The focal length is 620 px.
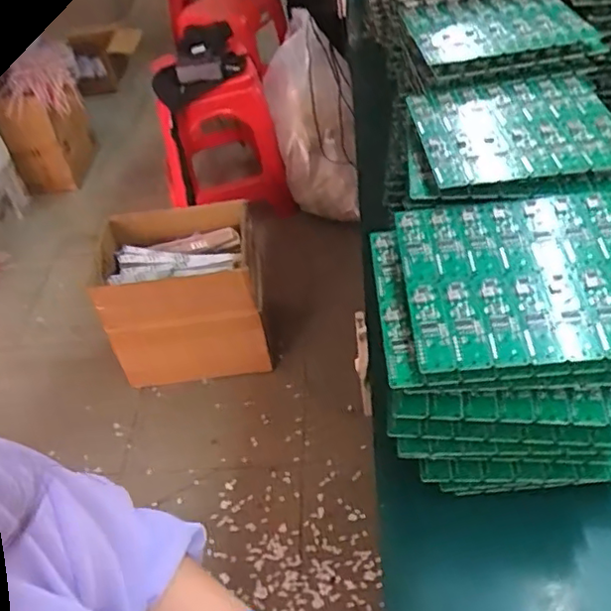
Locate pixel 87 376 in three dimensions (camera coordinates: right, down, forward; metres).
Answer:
(-0.525, 0.171, 1.499)

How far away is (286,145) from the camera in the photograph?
165.1cm

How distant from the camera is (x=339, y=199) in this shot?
5.547 ft

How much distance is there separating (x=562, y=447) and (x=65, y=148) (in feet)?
5.93

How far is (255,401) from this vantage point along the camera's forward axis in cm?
138.7

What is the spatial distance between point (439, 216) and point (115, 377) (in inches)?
47.12

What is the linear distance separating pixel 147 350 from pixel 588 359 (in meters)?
1.11

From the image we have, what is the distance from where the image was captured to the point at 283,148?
1.68m

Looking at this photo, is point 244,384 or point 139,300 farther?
point 244,384

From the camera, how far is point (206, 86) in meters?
1.48

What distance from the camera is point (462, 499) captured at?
1.543 ft

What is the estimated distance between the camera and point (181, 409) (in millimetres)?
1412

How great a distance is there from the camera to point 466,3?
64.1 centimetres

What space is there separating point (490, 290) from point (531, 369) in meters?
0.06

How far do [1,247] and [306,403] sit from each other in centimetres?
94.1

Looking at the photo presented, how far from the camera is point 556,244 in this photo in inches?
16.47

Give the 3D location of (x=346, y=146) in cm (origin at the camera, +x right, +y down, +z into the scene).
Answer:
(10.6, -41.0, 160.0)

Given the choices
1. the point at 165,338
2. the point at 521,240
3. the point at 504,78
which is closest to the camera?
the point at 521,240

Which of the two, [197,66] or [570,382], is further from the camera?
[197,66]

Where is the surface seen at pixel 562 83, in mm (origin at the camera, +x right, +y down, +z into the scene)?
(219, -189, 529)

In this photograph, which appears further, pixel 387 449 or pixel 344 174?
pixel 344 174

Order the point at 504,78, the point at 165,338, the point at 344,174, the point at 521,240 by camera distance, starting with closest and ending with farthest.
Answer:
the point at 521,240 < the point at 504,78 < the point at 165,338 < the point at 344,174

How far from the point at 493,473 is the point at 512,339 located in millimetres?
118
